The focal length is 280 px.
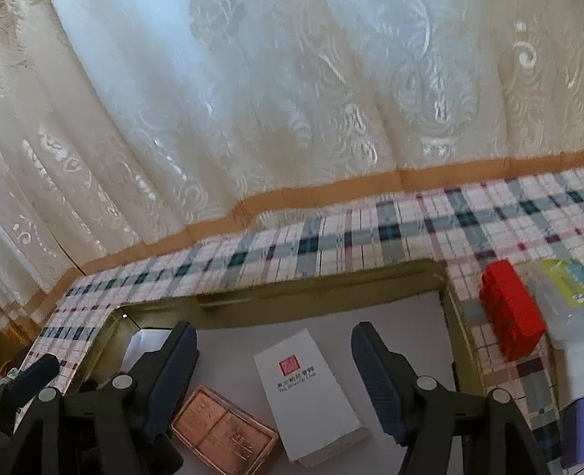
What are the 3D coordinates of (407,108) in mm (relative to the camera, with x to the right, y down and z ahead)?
(119, -131, 247)

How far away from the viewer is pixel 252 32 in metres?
0.211

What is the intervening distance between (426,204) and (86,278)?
0.604 meters

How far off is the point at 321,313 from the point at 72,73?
38.4 centimetres

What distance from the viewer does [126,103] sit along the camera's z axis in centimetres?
24.2

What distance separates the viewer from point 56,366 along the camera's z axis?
136 millimetres

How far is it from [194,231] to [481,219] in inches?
13.81

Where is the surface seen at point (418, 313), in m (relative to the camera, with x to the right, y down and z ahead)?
(0.086, 0.050, 0.170)

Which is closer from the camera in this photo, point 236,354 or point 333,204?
point 236,354

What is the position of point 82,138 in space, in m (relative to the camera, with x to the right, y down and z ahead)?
(-0.269, -0.136, 0.273)

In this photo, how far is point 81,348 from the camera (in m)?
0.273

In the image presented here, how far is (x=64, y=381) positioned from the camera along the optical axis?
0.753 feet

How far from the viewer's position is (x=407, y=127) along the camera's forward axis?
261mm

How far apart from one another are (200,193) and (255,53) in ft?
0.571

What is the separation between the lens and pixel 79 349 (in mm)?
274

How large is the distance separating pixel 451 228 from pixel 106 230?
482mm

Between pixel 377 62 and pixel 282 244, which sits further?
pixel 282 244

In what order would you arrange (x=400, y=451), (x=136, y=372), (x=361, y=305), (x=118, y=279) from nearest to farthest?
1. (x=136, y=372)
2. (x=400, y=451)
3. (x=361, y=305)
4. (x=118, y=279)

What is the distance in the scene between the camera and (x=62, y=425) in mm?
44

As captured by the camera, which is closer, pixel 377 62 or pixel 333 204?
pixel 377 62

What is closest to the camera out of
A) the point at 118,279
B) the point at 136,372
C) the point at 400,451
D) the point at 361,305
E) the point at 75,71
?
the point at 136,372

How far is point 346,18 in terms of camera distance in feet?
0.658

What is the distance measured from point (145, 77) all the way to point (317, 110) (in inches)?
7.57
